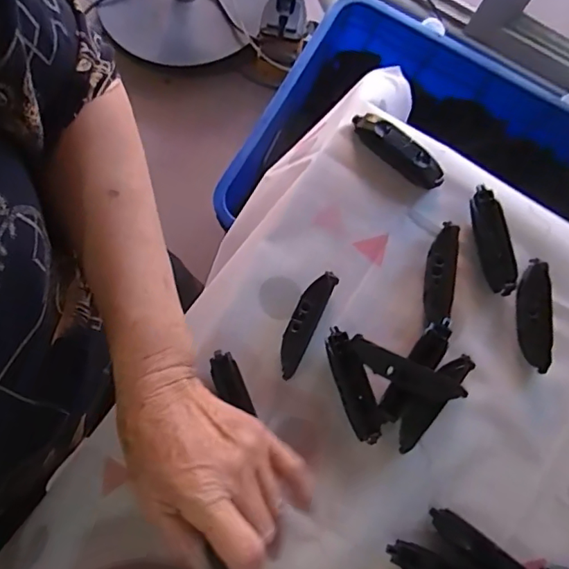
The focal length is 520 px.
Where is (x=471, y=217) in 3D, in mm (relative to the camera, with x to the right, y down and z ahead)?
(140, -49, 409)

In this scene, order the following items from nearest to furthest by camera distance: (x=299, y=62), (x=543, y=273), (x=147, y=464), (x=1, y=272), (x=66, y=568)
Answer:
(x=1, y=272)
(x=147, y=464)
(x=66, y=568)
(x=543, y=273)
(x=299, y=62)

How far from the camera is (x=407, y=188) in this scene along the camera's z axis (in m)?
0.417

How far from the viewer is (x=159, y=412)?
11.71 inches

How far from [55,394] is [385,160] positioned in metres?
0.302

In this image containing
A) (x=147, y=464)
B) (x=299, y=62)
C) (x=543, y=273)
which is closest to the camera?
(x=147, y=464)

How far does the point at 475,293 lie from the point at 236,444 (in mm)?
216

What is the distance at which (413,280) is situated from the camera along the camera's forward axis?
40.0cm

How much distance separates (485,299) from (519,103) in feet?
1.756

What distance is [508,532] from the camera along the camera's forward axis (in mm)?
365

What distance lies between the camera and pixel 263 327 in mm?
380

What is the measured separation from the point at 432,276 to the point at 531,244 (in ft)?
0.273

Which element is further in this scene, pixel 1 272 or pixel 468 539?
pixel 468 539

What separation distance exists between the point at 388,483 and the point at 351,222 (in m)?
0.193

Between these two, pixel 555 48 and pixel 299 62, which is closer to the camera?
pixel 299 62

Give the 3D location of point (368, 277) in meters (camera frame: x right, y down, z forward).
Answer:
(0.062, -0.004, 0.396)

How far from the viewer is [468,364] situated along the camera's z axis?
37.6 cm

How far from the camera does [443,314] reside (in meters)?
0.379

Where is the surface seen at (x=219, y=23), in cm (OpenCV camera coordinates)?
(-13.0, -50.8, 104.8)

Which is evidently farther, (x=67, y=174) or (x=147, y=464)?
(x=67, y=174)

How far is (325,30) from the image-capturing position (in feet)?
2.517

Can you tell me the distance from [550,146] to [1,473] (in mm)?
833

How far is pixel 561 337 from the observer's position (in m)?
0.397
